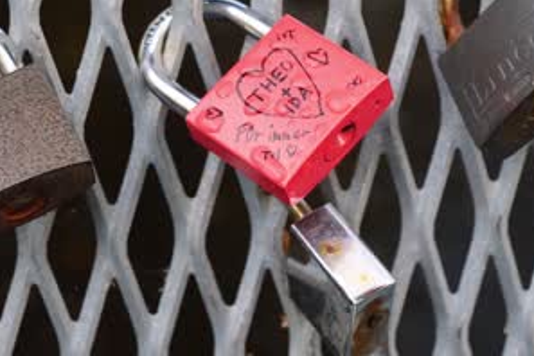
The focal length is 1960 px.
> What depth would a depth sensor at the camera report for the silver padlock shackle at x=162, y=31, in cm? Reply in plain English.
It's about 53.5 cm away.
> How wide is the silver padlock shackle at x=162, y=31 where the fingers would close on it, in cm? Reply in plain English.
The silver padlock shackle at x=162, y=31: about 3.4 cm.
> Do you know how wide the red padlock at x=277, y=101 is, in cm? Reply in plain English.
I'd say 4.2 cm.
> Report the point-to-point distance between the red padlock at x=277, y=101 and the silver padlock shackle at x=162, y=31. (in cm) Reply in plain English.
Around 4.7 cm, point to point.
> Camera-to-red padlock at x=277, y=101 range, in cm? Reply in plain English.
It's about 50.6 cm away.
